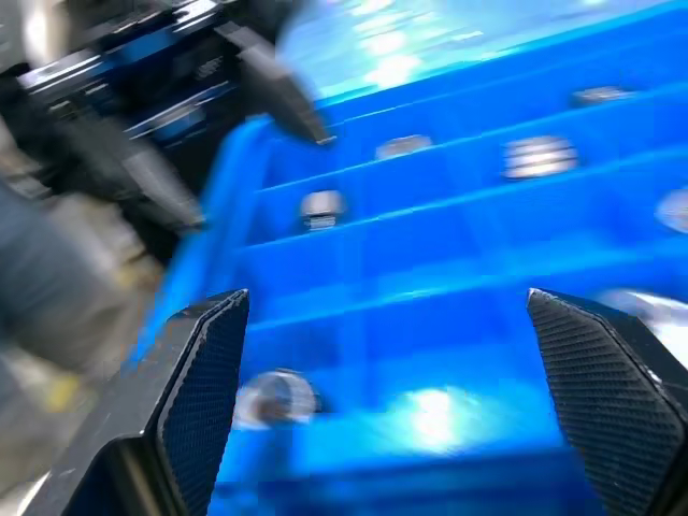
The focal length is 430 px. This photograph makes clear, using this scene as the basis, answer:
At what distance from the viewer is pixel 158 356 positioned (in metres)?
0.071

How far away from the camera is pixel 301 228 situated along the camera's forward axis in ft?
0.742

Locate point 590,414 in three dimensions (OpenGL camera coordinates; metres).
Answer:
(0.047, -0.029, -0.077)

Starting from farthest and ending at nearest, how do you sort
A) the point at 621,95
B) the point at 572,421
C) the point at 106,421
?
the point at 621,95 > the point at 572,421 > the point at 106,421

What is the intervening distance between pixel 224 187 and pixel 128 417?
16.9cm

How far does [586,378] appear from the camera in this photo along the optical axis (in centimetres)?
7.9

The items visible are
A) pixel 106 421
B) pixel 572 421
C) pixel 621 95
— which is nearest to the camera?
pixel 106 421

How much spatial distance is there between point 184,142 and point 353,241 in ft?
0.296

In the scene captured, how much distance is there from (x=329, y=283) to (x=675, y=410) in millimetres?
148

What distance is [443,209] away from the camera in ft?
0.582

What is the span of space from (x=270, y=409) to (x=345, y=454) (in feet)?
0.158

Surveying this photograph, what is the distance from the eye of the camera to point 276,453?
0.103 m

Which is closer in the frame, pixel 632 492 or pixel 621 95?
pixel 632 492

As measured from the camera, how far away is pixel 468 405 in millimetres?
98

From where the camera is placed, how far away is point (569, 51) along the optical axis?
0.710 ft

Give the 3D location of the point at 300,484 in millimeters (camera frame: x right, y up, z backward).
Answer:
(-8, -54, -100)

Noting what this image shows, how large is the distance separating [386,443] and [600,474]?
43 mm

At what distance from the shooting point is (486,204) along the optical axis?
177 mm

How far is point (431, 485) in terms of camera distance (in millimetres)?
97

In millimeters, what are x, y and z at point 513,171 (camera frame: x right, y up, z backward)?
(84, 41, -199)

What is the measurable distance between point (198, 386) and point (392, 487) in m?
0.056

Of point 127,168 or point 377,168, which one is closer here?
point 127,168

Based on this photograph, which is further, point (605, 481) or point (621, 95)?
point (621, 95)
